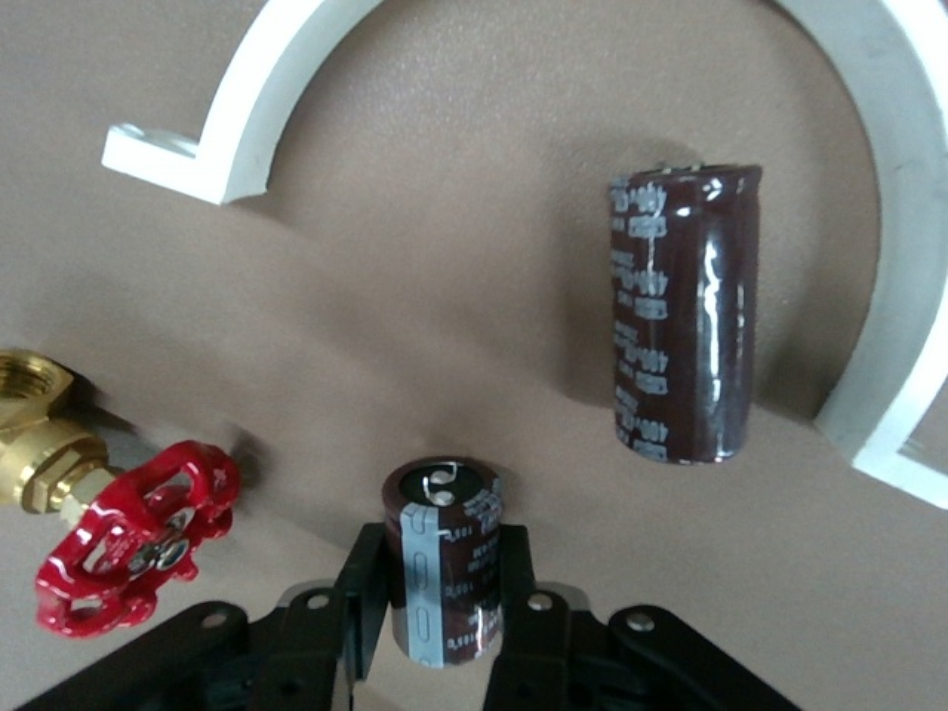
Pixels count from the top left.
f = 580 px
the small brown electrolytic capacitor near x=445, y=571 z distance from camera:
139 millimetres
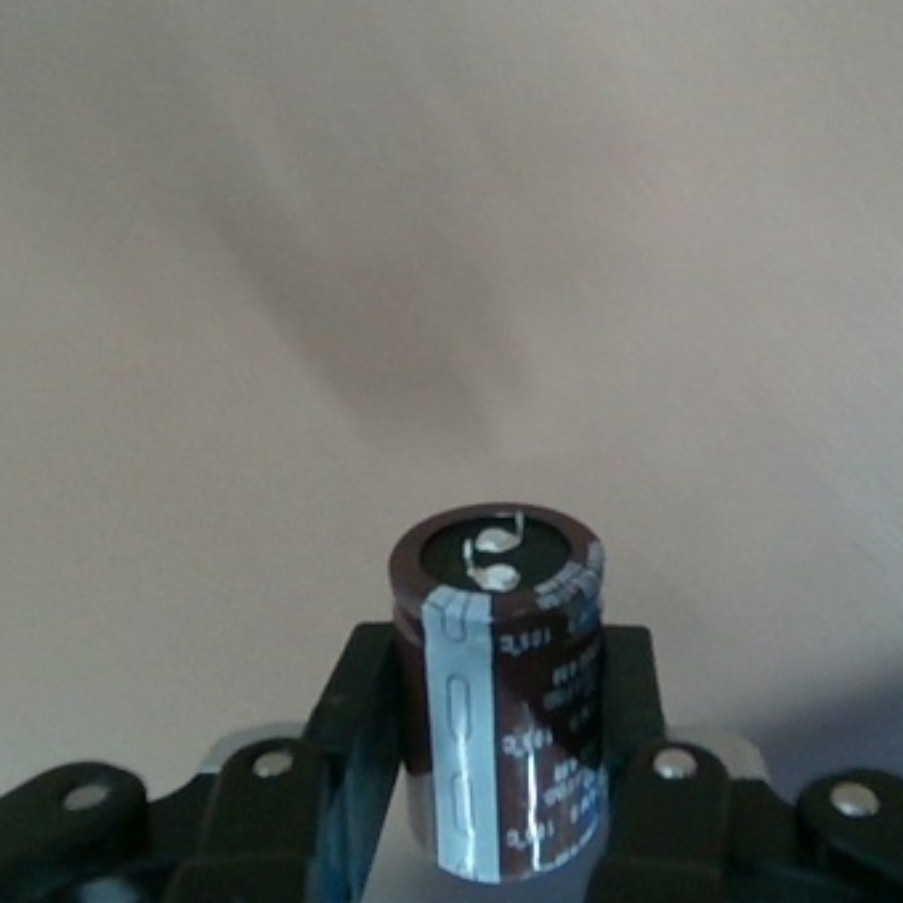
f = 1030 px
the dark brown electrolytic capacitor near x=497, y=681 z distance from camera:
136 millimetres
